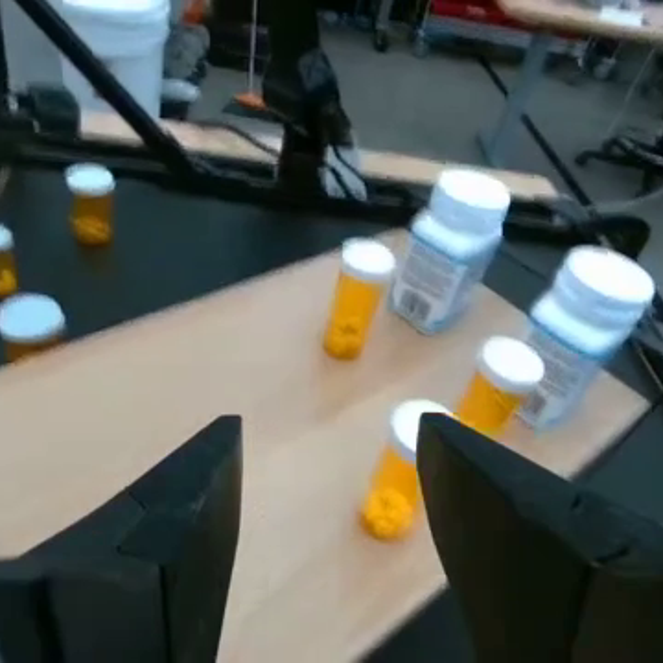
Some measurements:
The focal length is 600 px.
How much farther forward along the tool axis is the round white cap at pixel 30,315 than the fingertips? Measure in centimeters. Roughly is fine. The round white cap at pixel 30,315 is 31 cm ahead.
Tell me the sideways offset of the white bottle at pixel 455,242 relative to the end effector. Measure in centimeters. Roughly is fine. From here, 9 cm right.
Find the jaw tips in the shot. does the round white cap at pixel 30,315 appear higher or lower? In the shot, the round white cap at pixel 30,315 appears higher than the jaw tips.
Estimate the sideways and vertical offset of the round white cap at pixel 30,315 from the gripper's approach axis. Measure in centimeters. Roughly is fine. To center the round white cap at pixel 30,315 on the tool axis, the gripper moves 19 cm left and 8 cm down.
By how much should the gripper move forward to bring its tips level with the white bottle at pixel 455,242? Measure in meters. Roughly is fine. Approx. 0.21 m.
